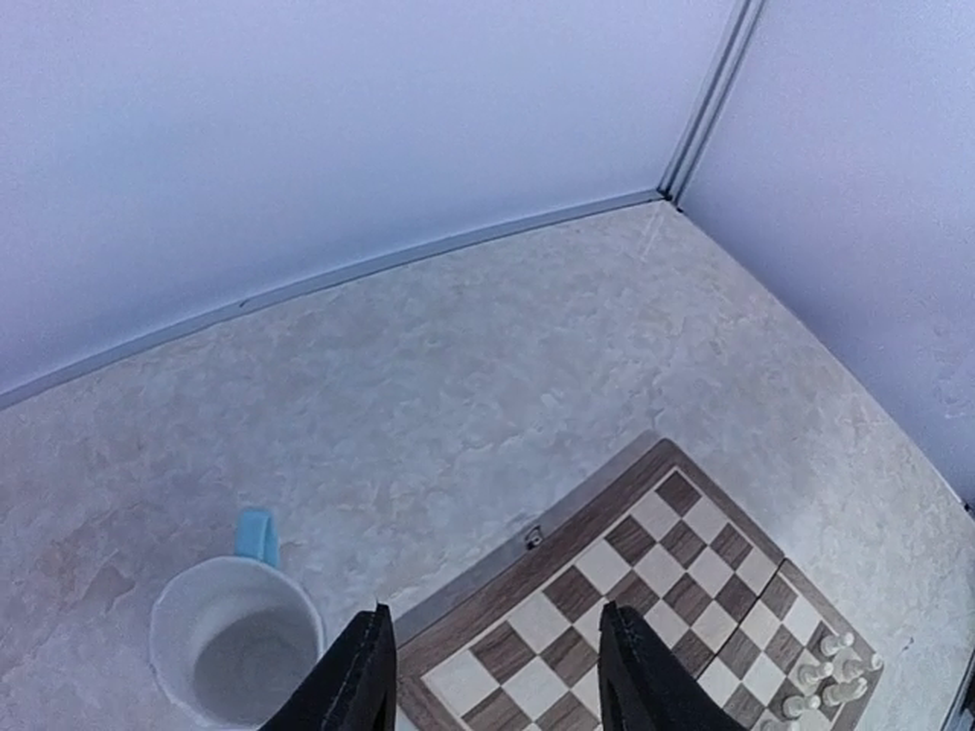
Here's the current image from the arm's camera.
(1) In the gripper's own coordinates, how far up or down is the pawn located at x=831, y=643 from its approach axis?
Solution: 24.1 centimeters down
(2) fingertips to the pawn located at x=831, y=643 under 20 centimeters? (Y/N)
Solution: N
